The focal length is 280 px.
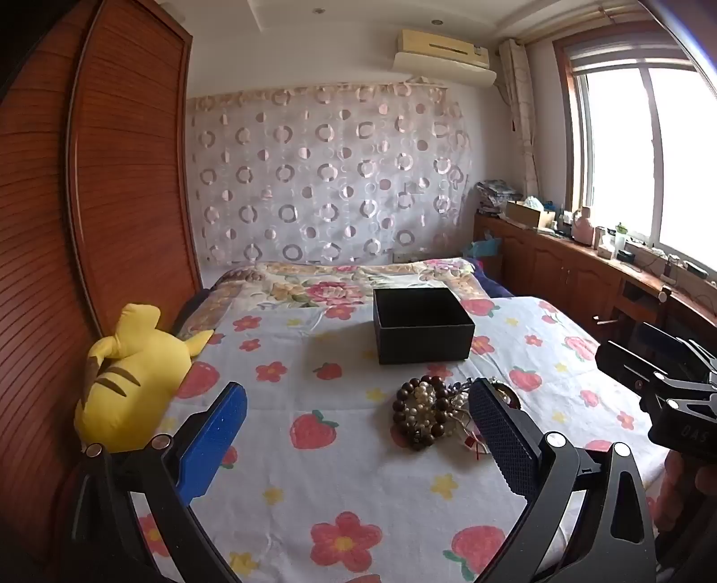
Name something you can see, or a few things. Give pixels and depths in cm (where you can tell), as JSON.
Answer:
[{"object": "yellow plush toy", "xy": [130, 377], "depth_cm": 43.3}, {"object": "wooden wardrobe", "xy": [112, 180]}]

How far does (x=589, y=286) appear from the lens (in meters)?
1.081

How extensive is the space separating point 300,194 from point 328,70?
108.7cm

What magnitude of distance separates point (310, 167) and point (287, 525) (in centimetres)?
213.8

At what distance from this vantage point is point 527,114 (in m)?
1.503

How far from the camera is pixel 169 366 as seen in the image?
0.532m

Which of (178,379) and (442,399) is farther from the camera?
(178,379)

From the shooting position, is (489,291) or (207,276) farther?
(207,276)

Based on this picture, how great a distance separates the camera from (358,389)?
31.8 cm

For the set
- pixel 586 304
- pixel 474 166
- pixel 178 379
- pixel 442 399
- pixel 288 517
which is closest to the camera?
pixel 288 517

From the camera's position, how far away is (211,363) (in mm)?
358

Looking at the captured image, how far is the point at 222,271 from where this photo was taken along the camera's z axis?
2.125 m

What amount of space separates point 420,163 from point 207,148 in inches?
67.35

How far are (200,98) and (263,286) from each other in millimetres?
1791

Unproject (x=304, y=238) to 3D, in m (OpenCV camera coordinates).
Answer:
(-0.429, -0.530, 2.123)

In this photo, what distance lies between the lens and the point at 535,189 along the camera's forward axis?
69.43 inches

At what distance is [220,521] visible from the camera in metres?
0.157

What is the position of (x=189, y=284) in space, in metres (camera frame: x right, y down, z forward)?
(-0.804, -0.098, 1.142)
